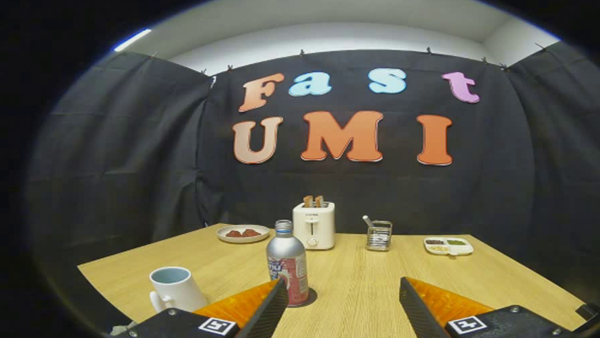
[request] I want to know how far the surface at <408, 116> is from the camera. In centimetres, please. No need to be exact. Spell it out.
[reply] Eighty-three centimetres
[request] how far apart the surface at <450, 314> and the surface at <305, 316>
In centimetres, please. No need to be exact. Spell it out.
[reply] Thirty-two centimetres
[request] whats closer to the camera the surface at <305, 316> or the surface at <475, 250>
[reply] The surface at <305, 316>
[request] I'd like the distance from the camera to the surface at <450, 314>. In centimetres, please. No need to be exact. Spell it out.
[reply] Six centimetres
[request] Let me know whether the surface at <232, 252> is farther from the camera than 31 centimetres.
[reply] Yes
[request] From this vantage point, how far off is the surface at <246, 335>, in centimetres? No need to be exact. Spell it out.
[reply] Seven centimetres
[request] What's the camera depth reading for the surface at <317, 227>, in centimetres? No need to be exact. Spell it out.
[reply] Sixty-three centimetres
[request] Quick check: how far is the surface at <246, 335> from the surface at <232, 252>, in centimetres? No need to be exact. Spell it out.
[reply] Sixty-two centimetres
